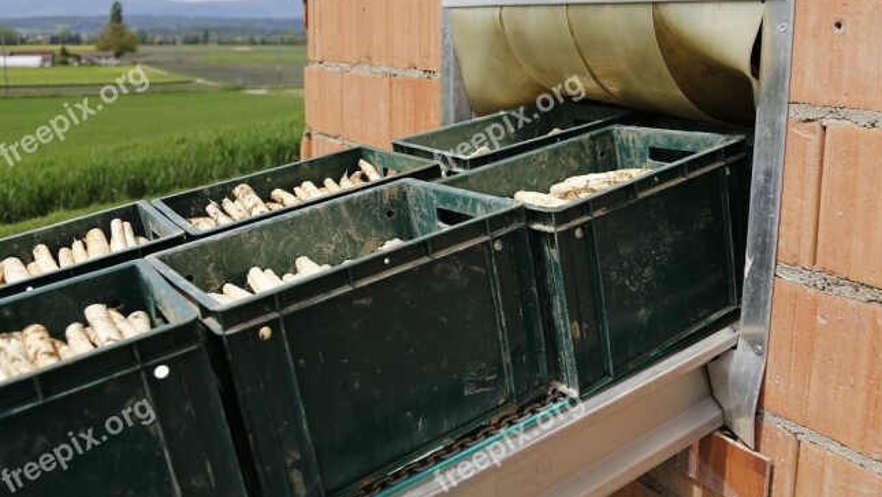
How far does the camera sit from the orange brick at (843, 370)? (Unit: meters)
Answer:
1.37
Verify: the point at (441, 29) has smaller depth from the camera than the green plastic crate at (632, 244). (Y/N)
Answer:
N.
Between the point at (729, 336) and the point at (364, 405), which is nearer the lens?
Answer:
point at (364, 405)
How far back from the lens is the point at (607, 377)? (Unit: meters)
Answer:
1.38
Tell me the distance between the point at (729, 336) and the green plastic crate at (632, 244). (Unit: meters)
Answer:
0.21
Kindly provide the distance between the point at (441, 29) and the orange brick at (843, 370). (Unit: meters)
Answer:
1.10
